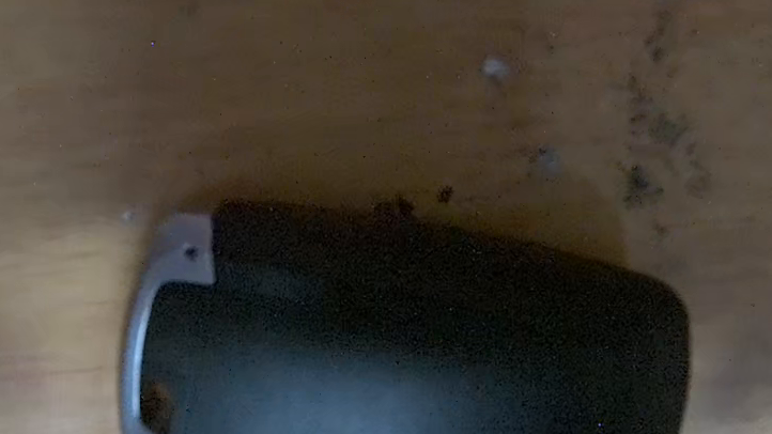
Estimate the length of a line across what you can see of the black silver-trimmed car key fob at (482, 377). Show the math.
Real span ≈ 7.3 cm
Opposite edges: (125, 338), (684, 400)
Apparent span = √((684 - 125)² + (400 - 338)²) = 562 px
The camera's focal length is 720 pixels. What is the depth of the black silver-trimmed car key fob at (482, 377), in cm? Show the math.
Distance = focal length · real span / apparent span = 720 · 7.3 / 562 = 9.4 cm
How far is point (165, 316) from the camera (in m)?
0.094
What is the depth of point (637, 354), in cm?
9.0
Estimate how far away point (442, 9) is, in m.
0.094
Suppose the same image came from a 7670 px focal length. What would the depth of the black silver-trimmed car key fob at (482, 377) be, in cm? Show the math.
Distance = focal length · real span / apparent span = 7670 · 7.3 / 562 = 99.6 cm
